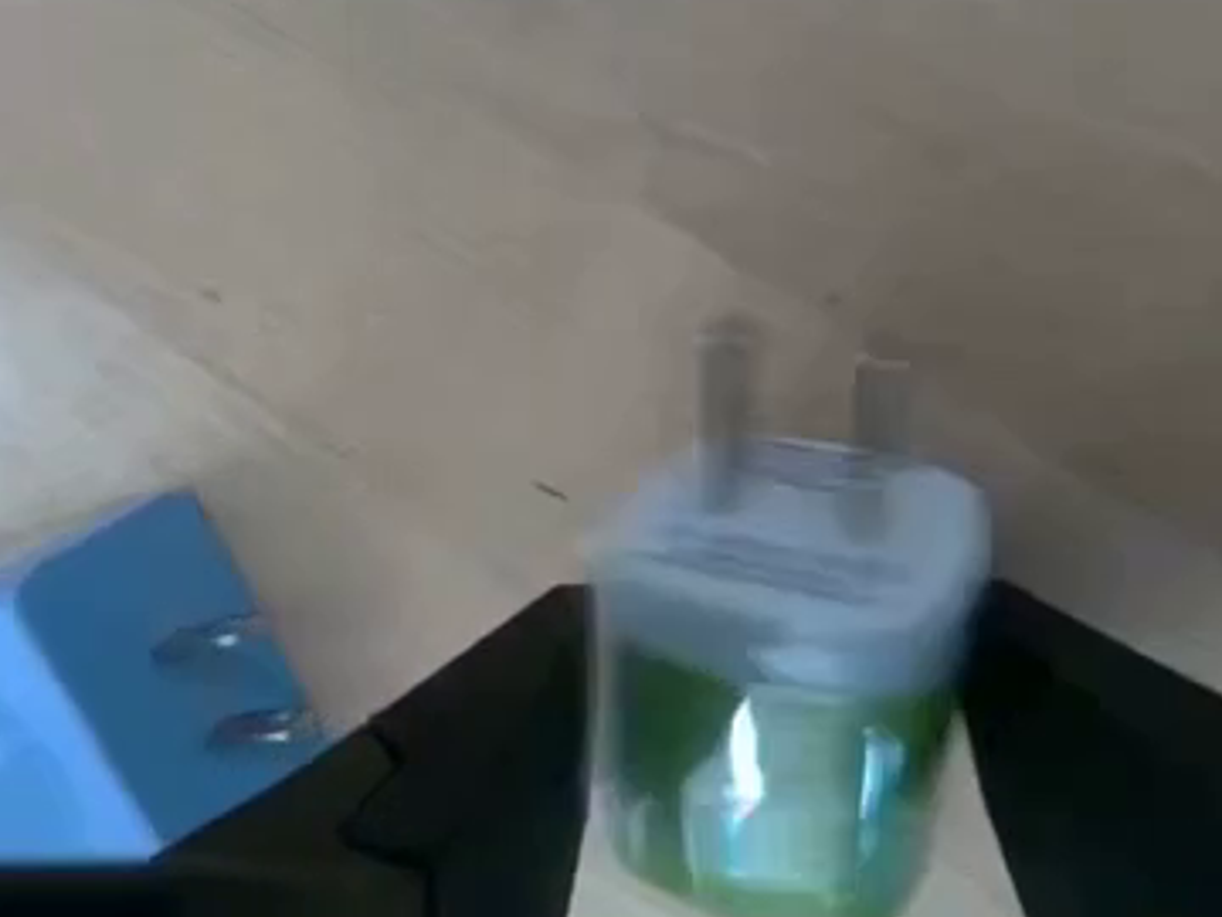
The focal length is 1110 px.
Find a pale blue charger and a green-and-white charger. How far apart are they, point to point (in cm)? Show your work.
Pale blue charger: at (52, 694), depth ≈ 11.7 cm
Green-and-white charger: at (785, 694), depth ≈ 8.8 cm
Offset across the image ≈ 7.6 cm
Depth offset = 11.7 − 8.8 = 2.9 cm
Total distance = √(offset across the image² + depth offset²) = √(7.6² + 2.9²) = 8.1 cm
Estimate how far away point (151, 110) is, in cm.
11.3
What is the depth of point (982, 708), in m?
0.10
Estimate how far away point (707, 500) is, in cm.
9.6
